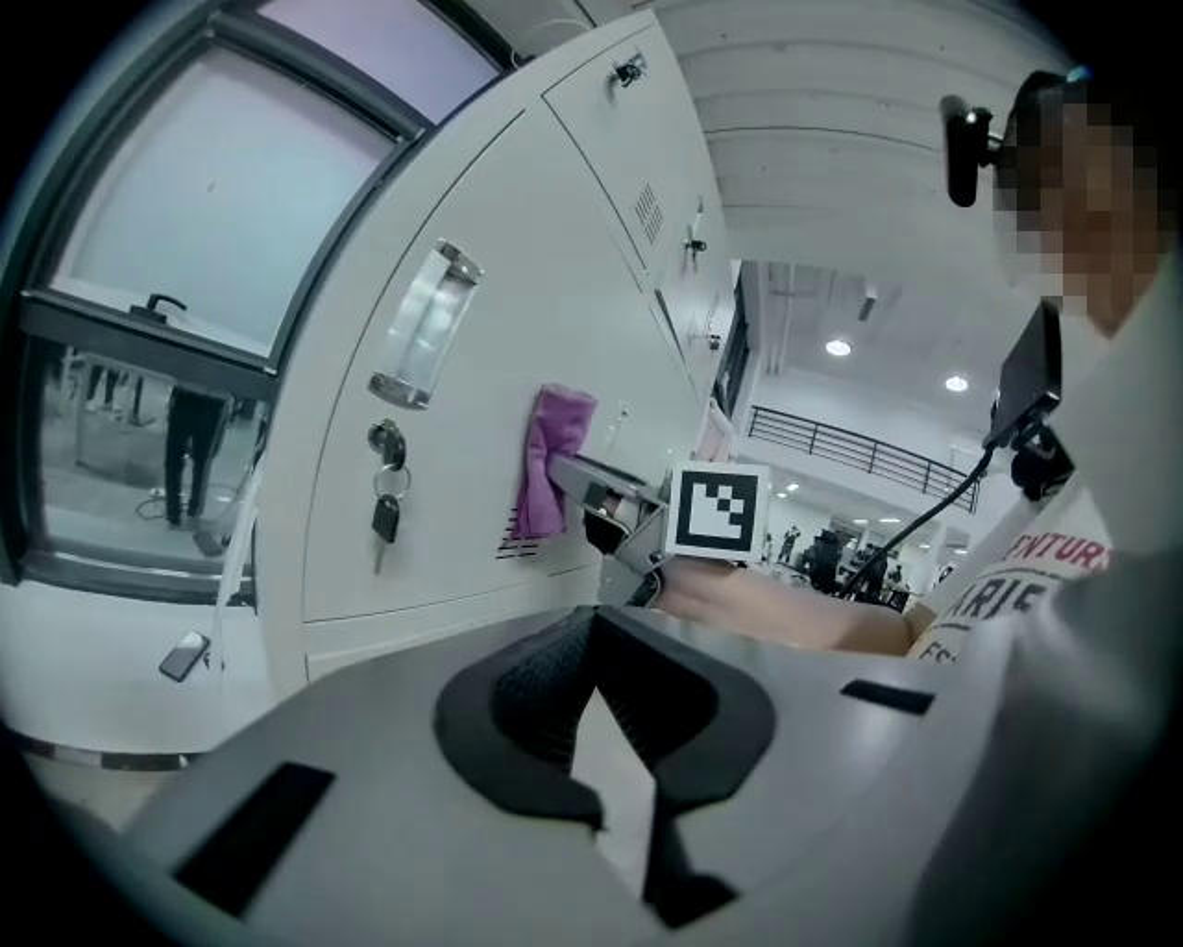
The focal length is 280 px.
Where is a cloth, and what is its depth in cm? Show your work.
Location: (561, 418)
Opposite edges: (531, 538), (568, 389)
Size in the image = sqrt((568 - 531)^2 + (538 - 389)^2) = 154 px
Actual size ≈ 14.4 cm
Distance from the camera = focal length * actual size / size in the image = 280 * 14.4 / 154 = 26.2 cm
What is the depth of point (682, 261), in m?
0.420
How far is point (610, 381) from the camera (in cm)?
35.9
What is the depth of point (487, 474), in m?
0.238
